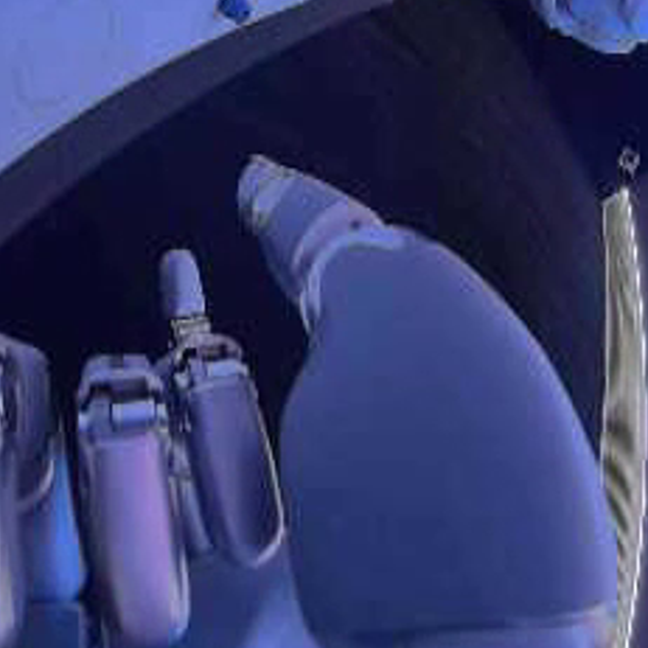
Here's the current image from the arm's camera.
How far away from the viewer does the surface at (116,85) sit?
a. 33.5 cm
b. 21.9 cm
b
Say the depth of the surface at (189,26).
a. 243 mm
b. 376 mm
a
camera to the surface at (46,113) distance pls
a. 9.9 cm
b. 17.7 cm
b
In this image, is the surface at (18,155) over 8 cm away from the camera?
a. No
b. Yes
b
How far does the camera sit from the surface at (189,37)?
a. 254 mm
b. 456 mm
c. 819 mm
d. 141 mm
a
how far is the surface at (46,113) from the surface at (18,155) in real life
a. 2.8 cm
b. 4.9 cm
a
